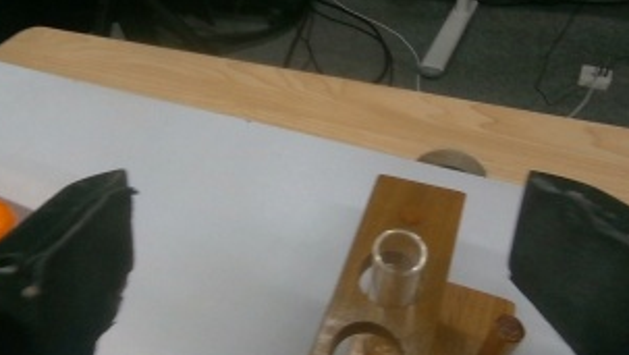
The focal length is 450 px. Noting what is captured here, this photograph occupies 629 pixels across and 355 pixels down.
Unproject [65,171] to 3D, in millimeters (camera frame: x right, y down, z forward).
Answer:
(-193, -5, 332)

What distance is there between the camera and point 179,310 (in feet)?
0.81

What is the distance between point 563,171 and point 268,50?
4.509 ft

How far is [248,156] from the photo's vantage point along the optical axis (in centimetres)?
32.7

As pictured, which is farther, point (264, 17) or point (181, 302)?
point (264, 17)

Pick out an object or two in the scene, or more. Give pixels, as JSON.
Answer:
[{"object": "clear uncapped glass tube", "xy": [397, 268]}]

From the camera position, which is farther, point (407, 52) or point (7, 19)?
point (407, 52)

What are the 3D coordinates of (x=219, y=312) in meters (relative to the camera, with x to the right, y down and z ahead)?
(-0.053, 0.074, 0.246)

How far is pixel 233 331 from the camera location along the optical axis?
0.24 m

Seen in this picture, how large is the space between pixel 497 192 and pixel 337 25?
1456mm

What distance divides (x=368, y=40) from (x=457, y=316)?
4.720 feet

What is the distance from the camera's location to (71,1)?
4.315 feet

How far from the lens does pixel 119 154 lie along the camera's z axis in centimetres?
34.0

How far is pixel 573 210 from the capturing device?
79mm

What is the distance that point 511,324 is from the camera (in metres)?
0.16

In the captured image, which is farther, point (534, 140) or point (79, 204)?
point (534, 140)

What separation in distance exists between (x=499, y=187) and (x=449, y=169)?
4.4cm

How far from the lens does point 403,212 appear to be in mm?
176
